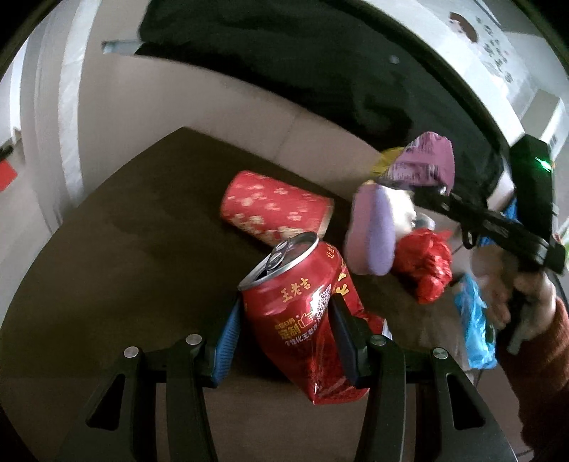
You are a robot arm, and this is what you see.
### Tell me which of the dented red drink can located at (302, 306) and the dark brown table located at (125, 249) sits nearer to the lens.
The dented red drink can

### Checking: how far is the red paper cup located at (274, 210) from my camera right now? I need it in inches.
6.5 inches

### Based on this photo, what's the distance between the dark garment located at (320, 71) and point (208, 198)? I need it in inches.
8.2 inches

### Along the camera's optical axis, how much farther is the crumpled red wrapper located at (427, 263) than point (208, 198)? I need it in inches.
1.6 inches

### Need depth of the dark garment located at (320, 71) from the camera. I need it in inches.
8.3 inches

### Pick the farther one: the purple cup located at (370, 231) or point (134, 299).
The purple cup located at (370, 231)

